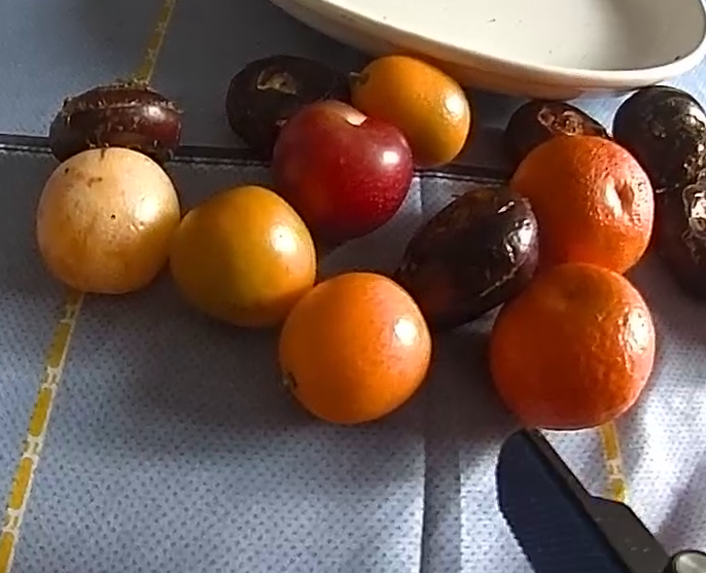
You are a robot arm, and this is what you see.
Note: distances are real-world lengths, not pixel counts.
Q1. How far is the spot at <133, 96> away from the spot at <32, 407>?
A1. About 3.8 in apart.

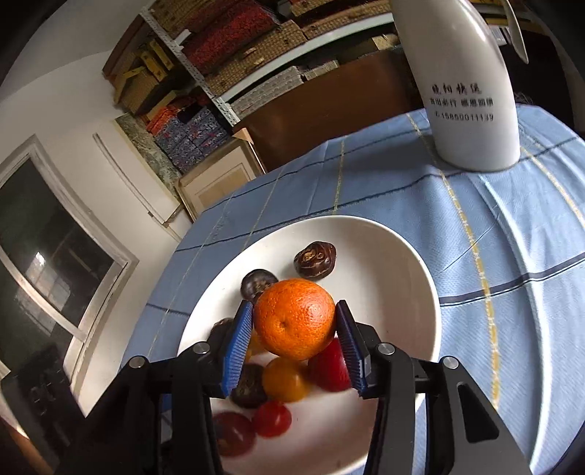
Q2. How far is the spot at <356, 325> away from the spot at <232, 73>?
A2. About 46.2 in apart.

